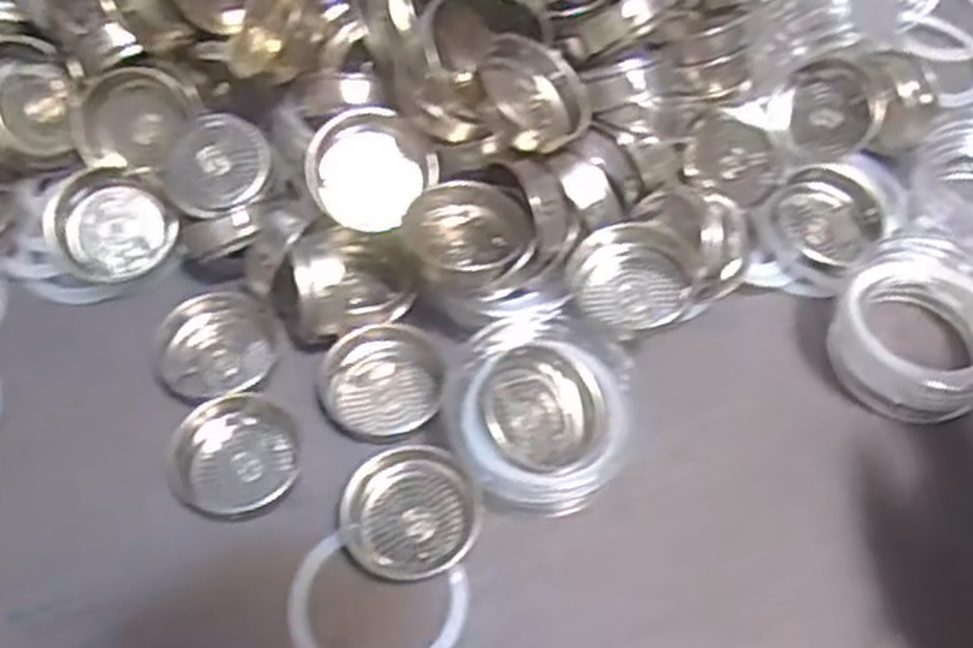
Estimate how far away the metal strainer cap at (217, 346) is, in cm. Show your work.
Edges: (155, 344), (279, 344)
True span ≈ 4.7 cm
Apparent span = 279 - 155 = 124 px
Focal length ≈ 1000 px
Depth = focal length · true span / apparent span = 1000 · 4.7 / 124 = 37.9 cm
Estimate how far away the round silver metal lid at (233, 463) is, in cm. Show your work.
Edges: (168, 456), (299, 456)
True span ≈ 4.6 cm
Apparent span = 299 - 168 = 131 px
Depth = focal length · true span / apparent span = 1000 · 4.6 / 131 = 35.1 cm
